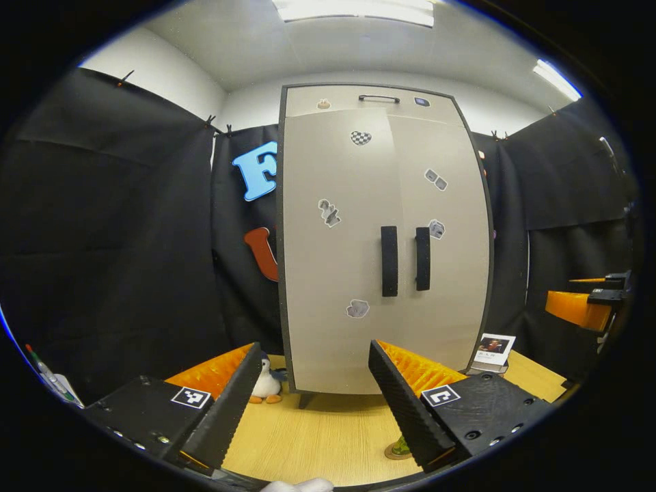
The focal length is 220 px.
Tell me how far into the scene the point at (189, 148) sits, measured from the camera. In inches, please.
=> The point at (189, 148) sits about 31.1 inches away.
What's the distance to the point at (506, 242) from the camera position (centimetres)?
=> Estimated at 96.1 centimetres.
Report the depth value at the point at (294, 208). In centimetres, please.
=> Roughly 45.0 centimetres from the viewpoint.
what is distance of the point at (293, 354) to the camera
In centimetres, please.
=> 46.5 centimetres from the camera.
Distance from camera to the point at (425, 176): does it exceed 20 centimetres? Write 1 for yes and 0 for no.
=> 1
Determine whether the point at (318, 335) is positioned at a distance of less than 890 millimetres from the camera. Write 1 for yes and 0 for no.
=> 1
